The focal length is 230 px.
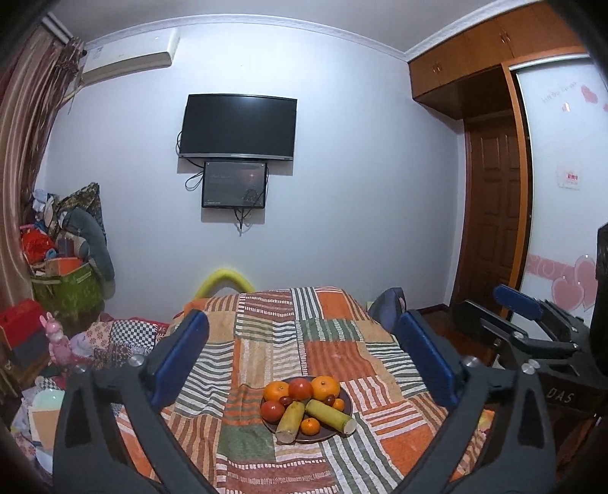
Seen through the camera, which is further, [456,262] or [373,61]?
[456,262]

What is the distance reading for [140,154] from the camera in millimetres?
1170

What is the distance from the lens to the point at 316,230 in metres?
1.595

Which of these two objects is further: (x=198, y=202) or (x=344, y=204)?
(x=344, y=204)

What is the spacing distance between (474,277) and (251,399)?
2.198 m

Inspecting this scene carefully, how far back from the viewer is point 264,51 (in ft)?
4.083

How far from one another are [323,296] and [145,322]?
783mm

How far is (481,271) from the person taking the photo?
1.706 m

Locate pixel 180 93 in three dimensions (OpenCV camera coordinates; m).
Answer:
(-0.838, -1.021, 1.162)

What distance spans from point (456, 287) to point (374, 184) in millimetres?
1373

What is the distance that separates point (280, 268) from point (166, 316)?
91.0cm

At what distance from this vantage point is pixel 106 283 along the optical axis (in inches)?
48.09

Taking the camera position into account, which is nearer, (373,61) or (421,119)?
(373,61)

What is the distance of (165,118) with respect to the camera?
1.172 m

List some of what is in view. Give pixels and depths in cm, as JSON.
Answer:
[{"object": "small tangerine", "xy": [310, 426], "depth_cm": 33.8}, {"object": "smaller screen", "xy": [235, 184], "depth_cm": 132.3}, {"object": "patchwork blanket", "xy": [266, 342], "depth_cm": 65.4}, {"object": "red tomato", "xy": [300, 388], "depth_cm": 40.4}, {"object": "plate", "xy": [344, 393], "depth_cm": 44.2}, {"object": "bigger orange", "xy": [325, 388], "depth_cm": 42.4}]

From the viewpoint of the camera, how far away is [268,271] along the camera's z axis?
5.094 ft

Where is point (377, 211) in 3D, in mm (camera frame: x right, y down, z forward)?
(546, -254, 1700)

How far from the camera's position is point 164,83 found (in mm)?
1103
